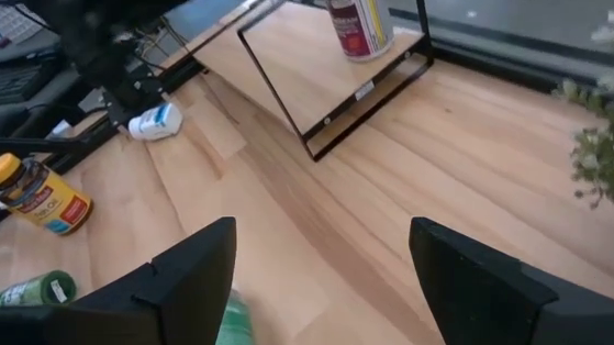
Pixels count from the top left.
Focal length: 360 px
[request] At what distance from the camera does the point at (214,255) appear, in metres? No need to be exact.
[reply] 0.08 metres
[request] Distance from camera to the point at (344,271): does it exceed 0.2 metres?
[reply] yes
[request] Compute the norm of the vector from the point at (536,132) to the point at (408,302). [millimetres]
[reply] 203 millimetres
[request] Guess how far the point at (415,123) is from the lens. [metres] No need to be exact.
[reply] 0.41 metres
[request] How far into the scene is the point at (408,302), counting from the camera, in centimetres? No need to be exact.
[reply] 29 centimetres
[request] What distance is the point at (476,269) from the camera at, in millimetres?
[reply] 76 millimetres
